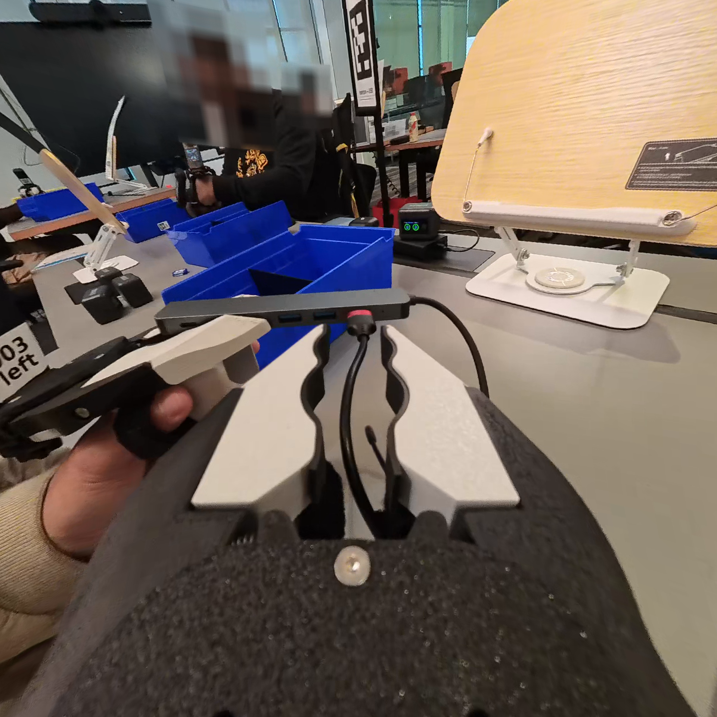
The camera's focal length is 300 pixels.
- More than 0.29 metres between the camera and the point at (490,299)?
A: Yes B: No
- A
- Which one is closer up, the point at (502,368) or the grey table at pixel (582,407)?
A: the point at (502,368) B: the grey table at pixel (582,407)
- B
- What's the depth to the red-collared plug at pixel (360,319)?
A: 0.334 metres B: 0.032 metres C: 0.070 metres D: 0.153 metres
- D
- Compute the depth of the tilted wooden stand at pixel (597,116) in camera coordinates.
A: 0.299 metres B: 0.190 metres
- A
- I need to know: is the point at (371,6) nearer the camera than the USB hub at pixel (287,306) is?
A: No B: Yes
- A
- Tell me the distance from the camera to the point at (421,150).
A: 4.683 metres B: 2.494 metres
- B
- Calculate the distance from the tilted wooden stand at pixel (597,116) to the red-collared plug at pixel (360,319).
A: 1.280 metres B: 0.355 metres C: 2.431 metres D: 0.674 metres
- B
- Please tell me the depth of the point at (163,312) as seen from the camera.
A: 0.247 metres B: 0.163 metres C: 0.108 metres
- B
